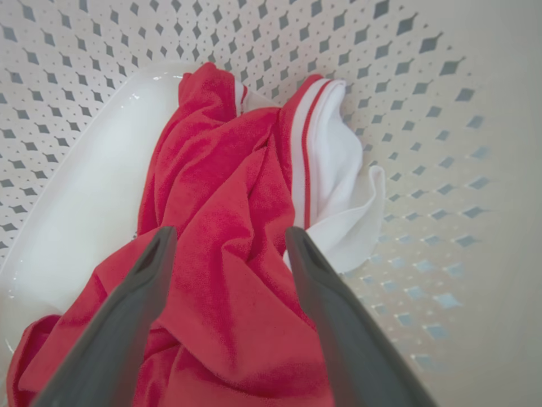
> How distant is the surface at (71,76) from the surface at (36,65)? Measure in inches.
Looks like 0.9 in.
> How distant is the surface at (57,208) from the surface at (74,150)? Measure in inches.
Looks like 1.7 in.
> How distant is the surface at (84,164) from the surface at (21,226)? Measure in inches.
Looks like 2.3 in.
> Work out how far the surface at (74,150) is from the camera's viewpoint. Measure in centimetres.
I'd say 17.6 cm.
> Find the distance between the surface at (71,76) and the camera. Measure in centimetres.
It's roughly 14.6 cm from the lens.
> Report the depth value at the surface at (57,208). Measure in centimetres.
It's about 17.5 cm away.
